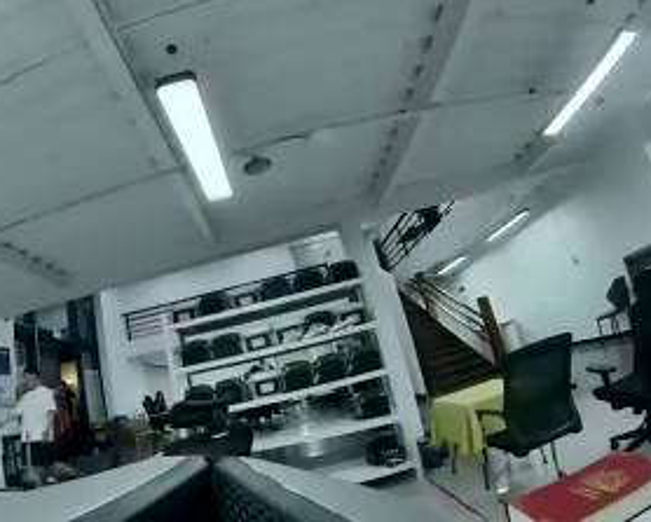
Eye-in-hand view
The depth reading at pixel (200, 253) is 3.88 metres.
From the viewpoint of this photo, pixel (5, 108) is 1.42 metres away.
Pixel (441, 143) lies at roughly 3.71 metres from the camera.
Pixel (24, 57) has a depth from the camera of 1.25 metres.
